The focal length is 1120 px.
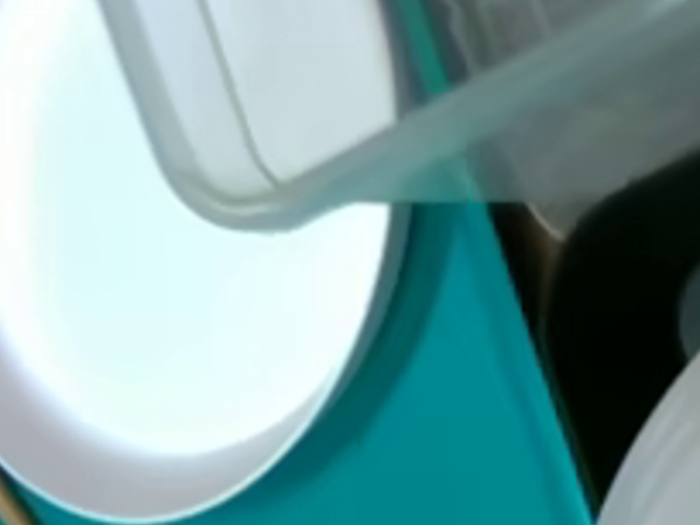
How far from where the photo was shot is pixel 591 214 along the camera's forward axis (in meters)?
0.23

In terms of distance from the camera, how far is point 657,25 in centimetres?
13.0

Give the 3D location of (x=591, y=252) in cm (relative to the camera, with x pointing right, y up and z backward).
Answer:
(5.0, 0.2, -22.5)

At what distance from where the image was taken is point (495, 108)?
0.472ft

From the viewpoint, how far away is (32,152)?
1.166 ft

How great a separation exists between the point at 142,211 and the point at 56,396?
2.43 inches

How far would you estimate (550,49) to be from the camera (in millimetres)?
137

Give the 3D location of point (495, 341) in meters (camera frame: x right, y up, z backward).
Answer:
(0.034, -0.018, -0.257)

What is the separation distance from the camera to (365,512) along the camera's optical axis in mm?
280

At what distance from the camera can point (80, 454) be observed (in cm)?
33.1

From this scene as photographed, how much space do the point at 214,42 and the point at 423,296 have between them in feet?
0.33

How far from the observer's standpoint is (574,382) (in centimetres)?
22.4

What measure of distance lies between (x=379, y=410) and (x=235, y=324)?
0.165 ft

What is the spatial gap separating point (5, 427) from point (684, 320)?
20.7cm

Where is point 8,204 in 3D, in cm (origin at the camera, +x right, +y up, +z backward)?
(-9.8, 1.6, -36.0)

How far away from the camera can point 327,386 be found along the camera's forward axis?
0.27 m
